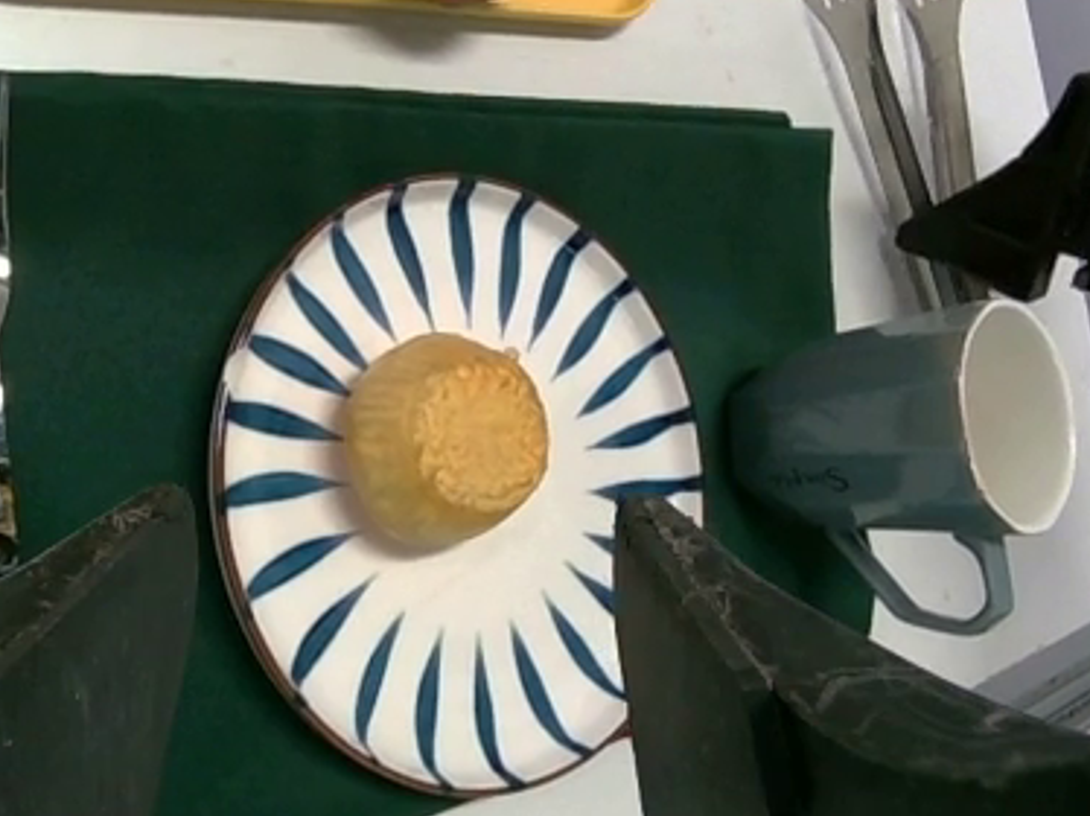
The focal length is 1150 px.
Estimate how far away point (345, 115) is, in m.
0.362
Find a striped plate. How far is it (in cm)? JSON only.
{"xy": [459, 668], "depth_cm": 37.2}
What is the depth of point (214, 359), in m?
0.335
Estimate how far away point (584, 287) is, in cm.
42.4
